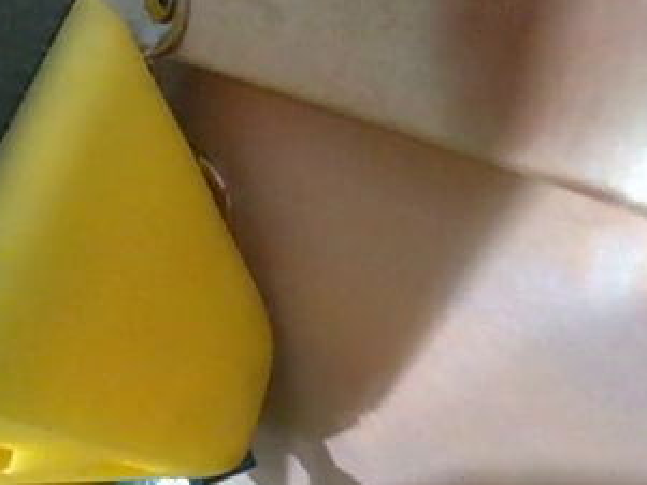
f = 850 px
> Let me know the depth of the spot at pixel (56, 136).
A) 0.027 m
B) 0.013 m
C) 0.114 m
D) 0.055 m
D) 0.055 m
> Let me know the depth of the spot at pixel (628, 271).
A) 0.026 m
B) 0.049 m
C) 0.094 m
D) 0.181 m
B) 0.049 m
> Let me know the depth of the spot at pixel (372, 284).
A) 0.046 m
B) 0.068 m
B) 0.068 m
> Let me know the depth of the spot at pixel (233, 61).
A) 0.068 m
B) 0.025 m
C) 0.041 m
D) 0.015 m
A) 0.068 m
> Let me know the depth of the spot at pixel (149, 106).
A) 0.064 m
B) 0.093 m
A) 0.064 m
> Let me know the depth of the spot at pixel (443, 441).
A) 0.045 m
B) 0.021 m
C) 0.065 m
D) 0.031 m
C) 0.065 m
